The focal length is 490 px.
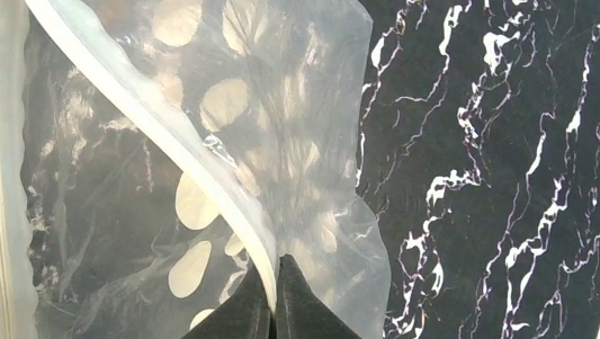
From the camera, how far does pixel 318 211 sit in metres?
0.368

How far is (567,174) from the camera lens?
498 millimetres

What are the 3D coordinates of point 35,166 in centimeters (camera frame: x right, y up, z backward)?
(-16.3, 0.2, -29.3)

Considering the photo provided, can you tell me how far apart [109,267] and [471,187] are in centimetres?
30.9

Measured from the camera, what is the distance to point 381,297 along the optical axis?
388 mm

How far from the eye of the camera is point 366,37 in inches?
15.97

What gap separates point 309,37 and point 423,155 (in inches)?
5.45

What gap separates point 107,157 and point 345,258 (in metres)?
0.188

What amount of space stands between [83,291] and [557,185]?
0.440 m

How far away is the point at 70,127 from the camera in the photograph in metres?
0.297

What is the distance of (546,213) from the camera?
1.572 feet

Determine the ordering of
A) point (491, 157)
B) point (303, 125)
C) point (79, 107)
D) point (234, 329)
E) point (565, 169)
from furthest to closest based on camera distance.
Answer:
point (565, 169)
point (491, 157)
point (303, 125)
point (79, 107)
point (234, 329)

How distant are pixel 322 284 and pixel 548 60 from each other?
1.085ft

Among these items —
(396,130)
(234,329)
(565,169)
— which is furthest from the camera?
(565,169)

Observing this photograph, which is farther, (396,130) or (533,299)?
(533,299)

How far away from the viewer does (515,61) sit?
47.9 cm

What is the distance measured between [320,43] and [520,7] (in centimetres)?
23.0

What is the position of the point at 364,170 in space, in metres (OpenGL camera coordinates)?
(0.051, -0.001, -0.393)

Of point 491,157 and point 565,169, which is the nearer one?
point 491,157

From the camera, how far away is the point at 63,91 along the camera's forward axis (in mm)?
296

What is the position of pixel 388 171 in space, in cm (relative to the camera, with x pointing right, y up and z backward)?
(7.2, -0.2, -40.3)

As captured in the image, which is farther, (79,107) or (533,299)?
(533,299)

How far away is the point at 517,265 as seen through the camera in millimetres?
457
